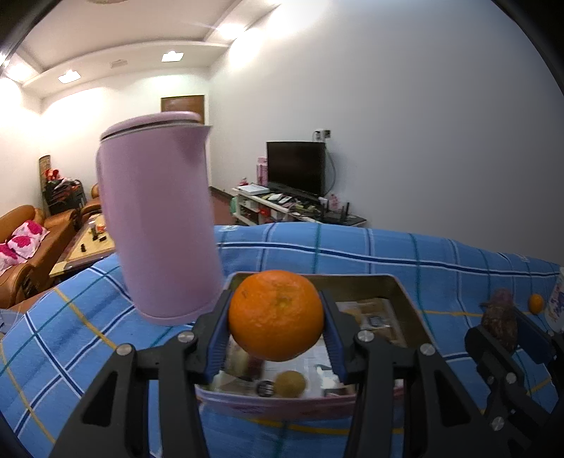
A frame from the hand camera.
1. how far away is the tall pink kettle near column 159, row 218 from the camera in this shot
18.4 cm.
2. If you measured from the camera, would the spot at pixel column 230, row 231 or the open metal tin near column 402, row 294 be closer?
The open metal tin near column 402, row 294.
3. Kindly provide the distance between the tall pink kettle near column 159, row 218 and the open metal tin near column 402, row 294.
27.0 cm.
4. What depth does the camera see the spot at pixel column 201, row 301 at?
23.9 cm.
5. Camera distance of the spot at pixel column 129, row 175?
15.7 cm.
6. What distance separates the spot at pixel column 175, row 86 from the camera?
304.8 cm.
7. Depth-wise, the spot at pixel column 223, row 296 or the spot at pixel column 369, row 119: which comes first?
The spot at pixel column 223, row 296.
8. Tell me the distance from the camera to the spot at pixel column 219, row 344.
8.0 cm.
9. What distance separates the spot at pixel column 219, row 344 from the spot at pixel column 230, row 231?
29.7 cm.
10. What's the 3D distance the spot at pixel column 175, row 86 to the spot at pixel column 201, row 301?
457.6 cm.
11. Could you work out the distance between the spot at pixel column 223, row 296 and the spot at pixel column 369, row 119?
160.7 cm.
